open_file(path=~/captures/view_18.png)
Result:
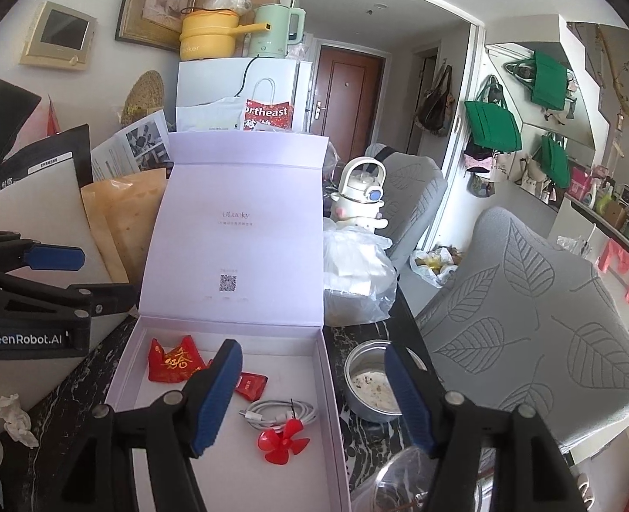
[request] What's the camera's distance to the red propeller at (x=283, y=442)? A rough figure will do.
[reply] 20 cm
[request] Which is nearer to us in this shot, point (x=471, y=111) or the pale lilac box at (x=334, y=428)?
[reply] the pale lilac box at (x=334, y=428)
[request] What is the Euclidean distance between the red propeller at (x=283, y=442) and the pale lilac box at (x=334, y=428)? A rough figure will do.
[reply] 5 cm
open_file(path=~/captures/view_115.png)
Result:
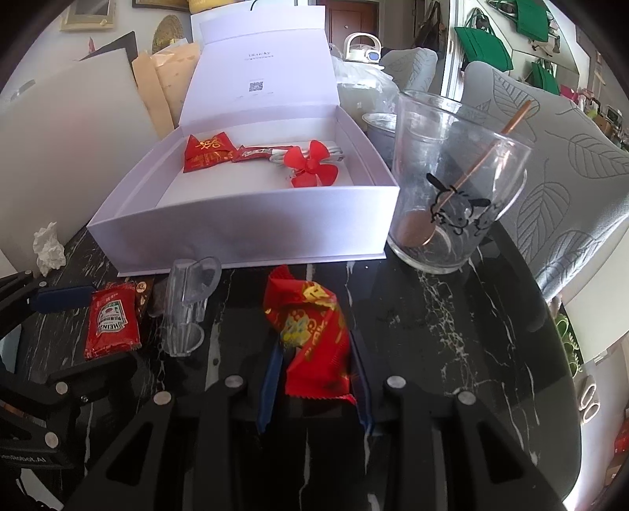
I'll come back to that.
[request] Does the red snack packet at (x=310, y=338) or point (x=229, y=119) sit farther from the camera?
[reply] point (x=229, y=119)
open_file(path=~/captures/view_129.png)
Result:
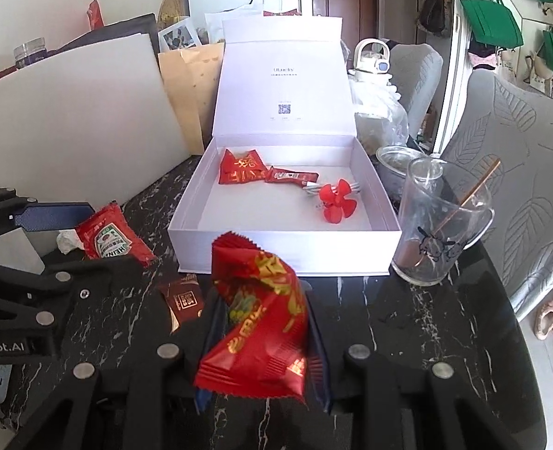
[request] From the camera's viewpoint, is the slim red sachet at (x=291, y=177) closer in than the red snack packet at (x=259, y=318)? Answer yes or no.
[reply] no
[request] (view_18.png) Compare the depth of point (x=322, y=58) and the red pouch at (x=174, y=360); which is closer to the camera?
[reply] the red pouch at (x=174, y=360)
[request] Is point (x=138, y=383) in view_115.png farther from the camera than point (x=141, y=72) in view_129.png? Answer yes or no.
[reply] no
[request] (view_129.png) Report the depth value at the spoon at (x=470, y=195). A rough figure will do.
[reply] 23 cm
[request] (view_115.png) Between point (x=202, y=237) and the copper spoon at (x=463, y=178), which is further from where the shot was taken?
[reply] point (x=202, y=237)
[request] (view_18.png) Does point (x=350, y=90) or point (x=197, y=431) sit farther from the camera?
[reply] point (x=350, y=90)
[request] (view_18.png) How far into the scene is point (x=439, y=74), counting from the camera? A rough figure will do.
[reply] 175 cm
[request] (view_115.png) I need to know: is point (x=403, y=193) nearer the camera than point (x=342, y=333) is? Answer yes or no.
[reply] no
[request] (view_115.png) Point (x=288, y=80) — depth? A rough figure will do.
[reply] 26 cm
